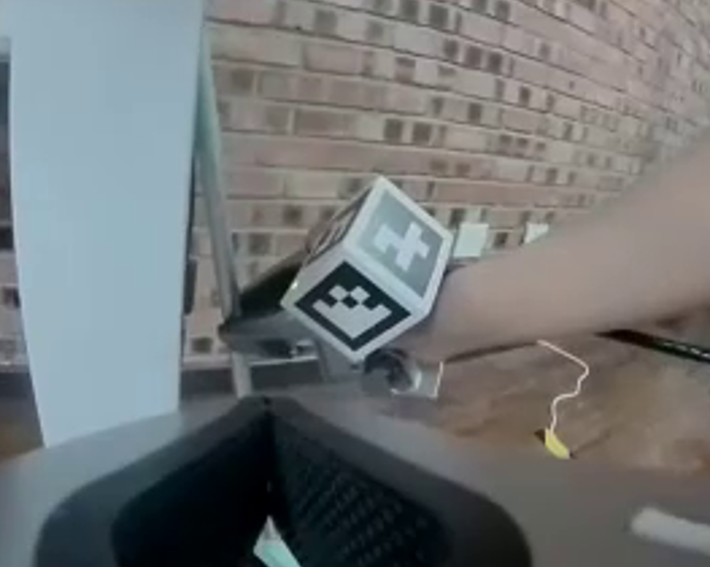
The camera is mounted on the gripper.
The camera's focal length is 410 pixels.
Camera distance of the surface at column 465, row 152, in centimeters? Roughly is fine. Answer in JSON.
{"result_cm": 91}
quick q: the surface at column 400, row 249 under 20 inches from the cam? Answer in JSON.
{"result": true}
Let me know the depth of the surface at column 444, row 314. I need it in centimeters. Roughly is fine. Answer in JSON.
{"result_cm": 28}
